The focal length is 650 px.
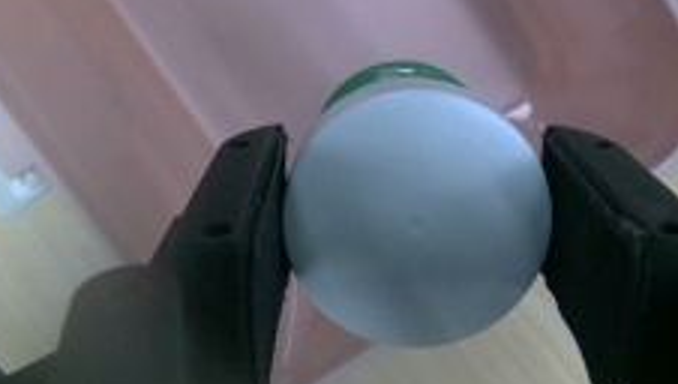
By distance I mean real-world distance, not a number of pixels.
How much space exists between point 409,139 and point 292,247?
0.074 feet

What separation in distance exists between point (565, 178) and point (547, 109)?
0.214 metres

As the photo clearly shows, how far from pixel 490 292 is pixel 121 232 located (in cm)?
12.4

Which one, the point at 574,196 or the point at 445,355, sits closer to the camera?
the point at 574,196

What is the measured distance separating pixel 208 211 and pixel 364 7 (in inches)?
8.56

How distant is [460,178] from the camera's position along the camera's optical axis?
8.8 centimetres

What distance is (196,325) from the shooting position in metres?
0.075

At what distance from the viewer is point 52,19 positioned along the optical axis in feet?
0.716

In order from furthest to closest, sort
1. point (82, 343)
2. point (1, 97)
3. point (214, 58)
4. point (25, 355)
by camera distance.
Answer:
point (25, 355) → point (214, 58) → point (1, 97) → point (82, 343)

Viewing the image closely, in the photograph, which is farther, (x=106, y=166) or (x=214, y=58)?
(x=214, y=58)

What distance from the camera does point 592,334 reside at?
83 millimetres

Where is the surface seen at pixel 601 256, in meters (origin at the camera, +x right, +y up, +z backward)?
(0.032, -0.008, -0.079)

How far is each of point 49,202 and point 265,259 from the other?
25.4 cm

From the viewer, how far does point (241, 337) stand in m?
0.075

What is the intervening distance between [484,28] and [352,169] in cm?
21.3

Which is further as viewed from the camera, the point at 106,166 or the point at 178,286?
the point at 106,166

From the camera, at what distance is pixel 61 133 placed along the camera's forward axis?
0.182 m

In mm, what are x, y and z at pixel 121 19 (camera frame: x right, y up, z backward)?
(-94, 74, -278)

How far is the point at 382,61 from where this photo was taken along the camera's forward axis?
285mm

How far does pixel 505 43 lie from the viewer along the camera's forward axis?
28.2 cm

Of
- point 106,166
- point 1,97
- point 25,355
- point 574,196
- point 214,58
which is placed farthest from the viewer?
point 25,355

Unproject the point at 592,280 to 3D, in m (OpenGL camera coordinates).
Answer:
(0.032, -0.011, -0.082)

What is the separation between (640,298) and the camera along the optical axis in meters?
0.072
